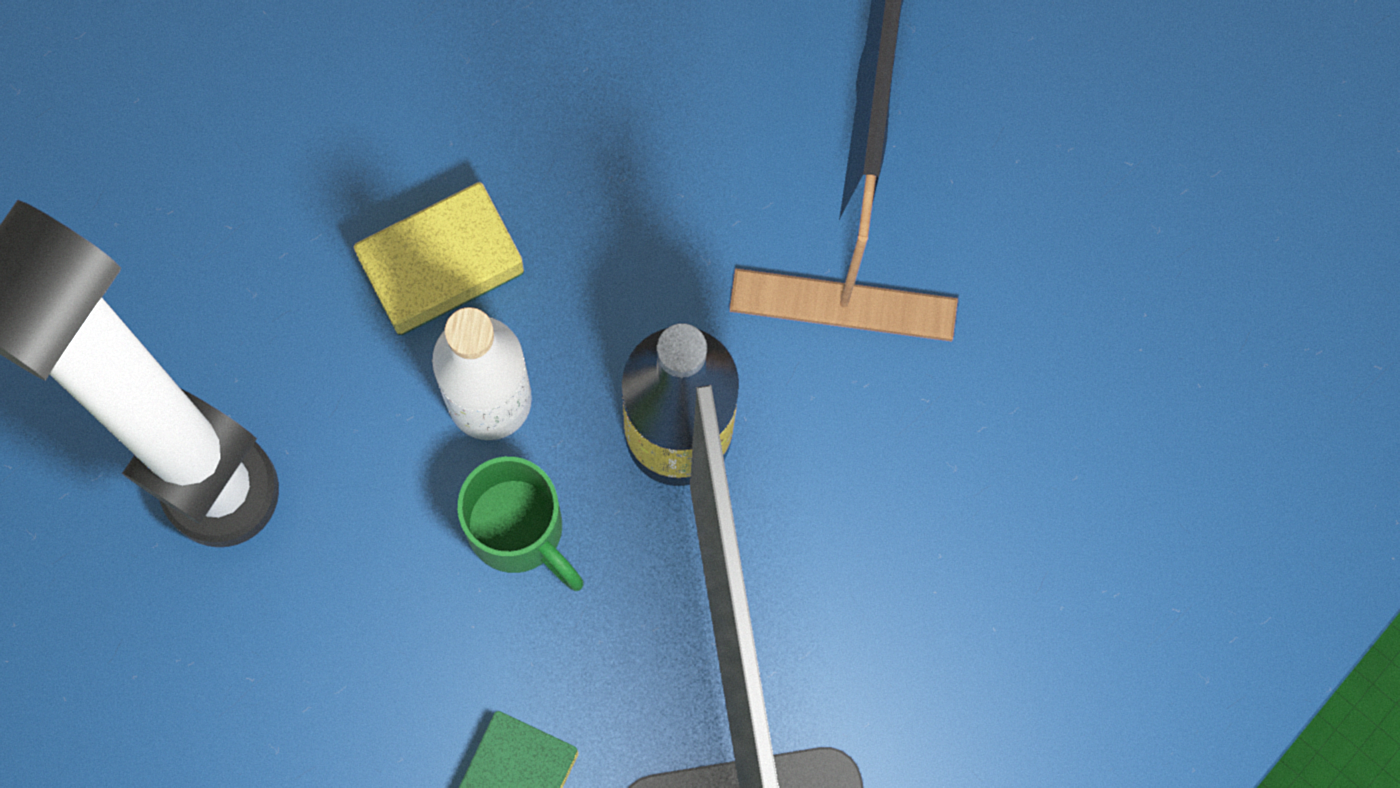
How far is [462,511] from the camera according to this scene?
2006 millimetres

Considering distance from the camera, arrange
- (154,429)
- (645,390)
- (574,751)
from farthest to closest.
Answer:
(574,751)
(645,390)
(154,429)

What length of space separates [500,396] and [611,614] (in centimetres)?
20.4

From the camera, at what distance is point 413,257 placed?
2088 mm

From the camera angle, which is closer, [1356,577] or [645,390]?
[645,390]

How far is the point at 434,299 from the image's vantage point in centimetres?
208.3

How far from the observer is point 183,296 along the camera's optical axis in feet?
6.963

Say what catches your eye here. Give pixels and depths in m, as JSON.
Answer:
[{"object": "bottle", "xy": [672, 399], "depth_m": 1.880}, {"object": "sponge", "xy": [439, 258], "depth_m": 2.088}]

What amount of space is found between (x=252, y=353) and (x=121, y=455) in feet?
0.383

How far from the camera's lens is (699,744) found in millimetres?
2068

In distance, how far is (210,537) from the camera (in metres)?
2.056

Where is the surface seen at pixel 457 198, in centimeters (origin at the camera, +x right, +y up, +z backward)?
(-17.1, 13.8, -209.7)

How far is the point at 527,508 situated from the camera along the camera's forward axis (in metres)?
2.093

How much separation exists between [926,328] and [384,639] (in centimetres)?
44.1

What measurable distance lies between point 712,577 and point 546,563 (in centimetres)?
25.5

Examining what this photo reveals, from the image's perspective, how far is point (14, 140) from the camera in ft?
7.028

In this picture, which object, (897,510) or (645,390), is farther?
(897,510)

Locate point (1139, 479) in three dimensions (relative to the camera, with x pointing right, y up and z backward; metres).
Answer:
(0.312, -0.061, -2.108)
